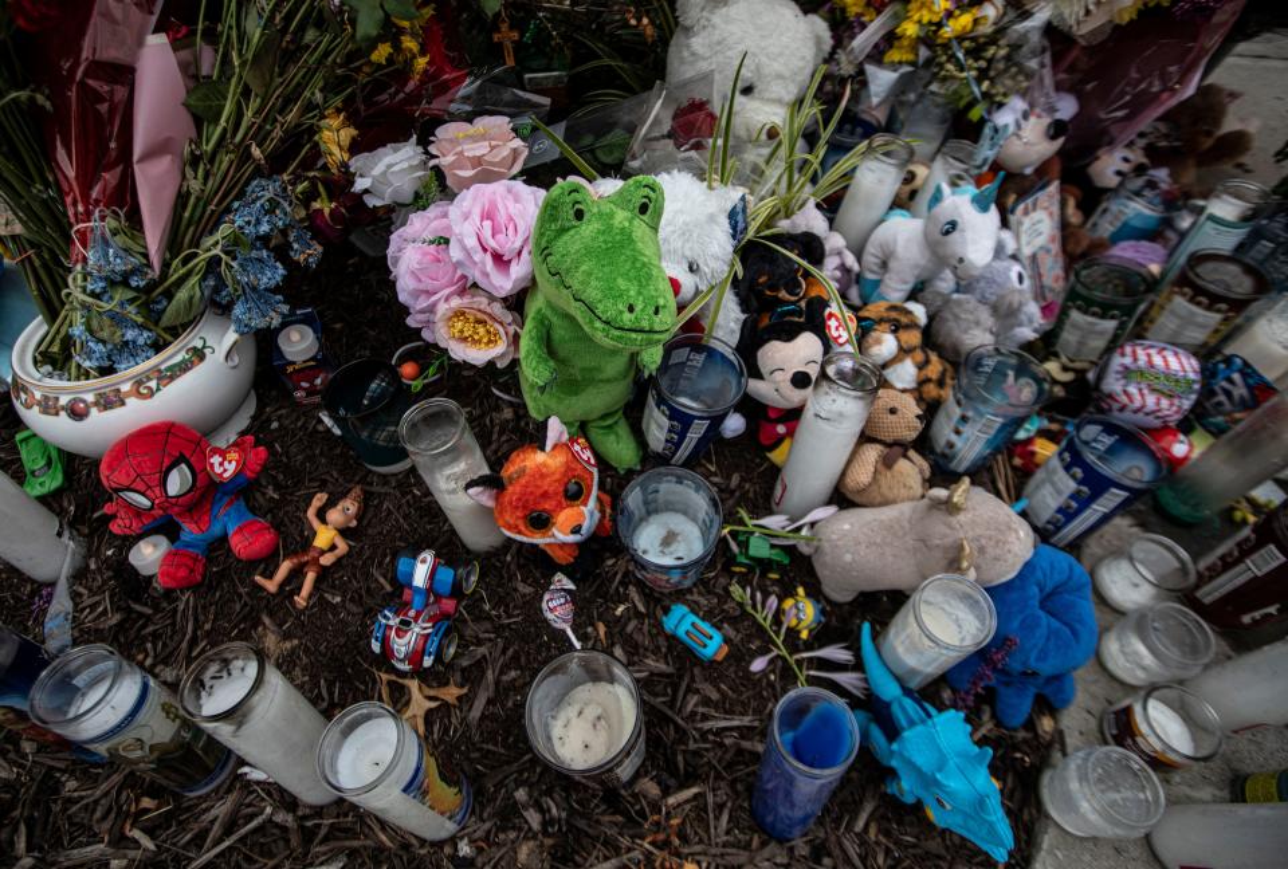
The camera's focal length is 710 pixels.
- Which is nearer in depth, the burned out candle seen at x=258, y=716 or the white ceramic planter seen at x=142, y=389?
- The burned out candle
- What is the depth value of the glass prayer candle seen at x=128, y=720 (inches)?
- 19.5 inches
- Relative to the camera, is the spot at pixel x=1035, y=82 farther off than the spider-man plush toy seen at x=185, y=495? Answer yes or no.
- Yes
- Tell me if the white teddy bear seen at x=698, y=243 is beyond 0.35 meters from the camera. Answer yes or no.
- Yes
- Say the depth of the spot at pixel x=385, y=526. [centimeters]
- 70.2 centimeters
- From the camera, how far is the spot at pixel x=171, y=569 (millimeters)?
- 655 millimeters
